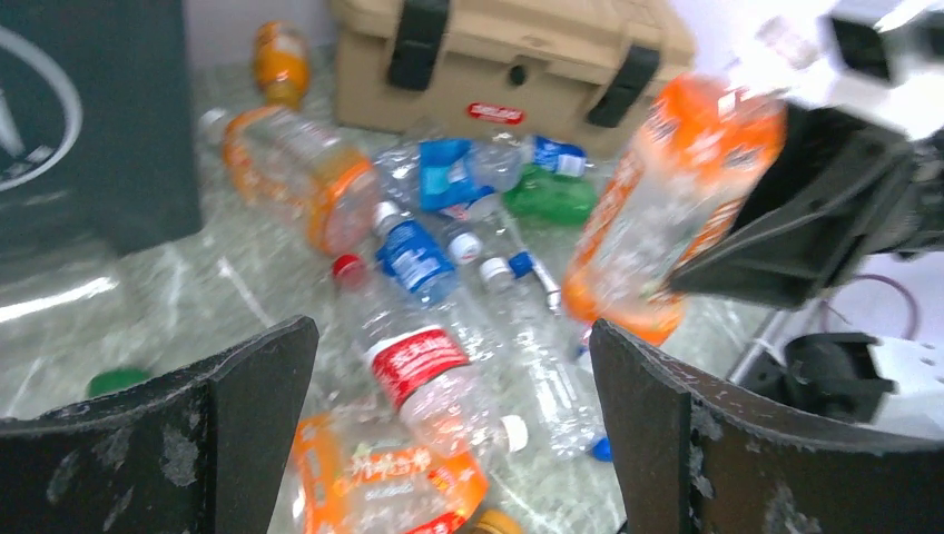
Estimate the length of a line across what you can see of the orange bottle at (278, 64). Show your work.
Real size ≈ 6.0 cm
Opposite edges: (255, 63), (307, 67)
Apparent size = sqrt((307 - 255)^2 + (67 - 63)^2) = 52 px
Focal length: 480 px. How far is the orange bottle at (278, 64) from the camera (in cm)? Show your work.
Depth = focal length * real size / apparent size = 480 * 6.0 / 52 = 55.4 cm
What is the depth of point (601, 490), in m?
0.452
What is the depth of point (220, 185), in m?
0.510
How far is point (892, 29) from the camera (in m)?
0.218
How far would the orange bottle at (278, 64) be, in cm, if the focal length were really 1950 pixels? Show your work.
Depth = focal length * real size / apparent size = 1950 * 6.0 / 52 = 225.0 cm
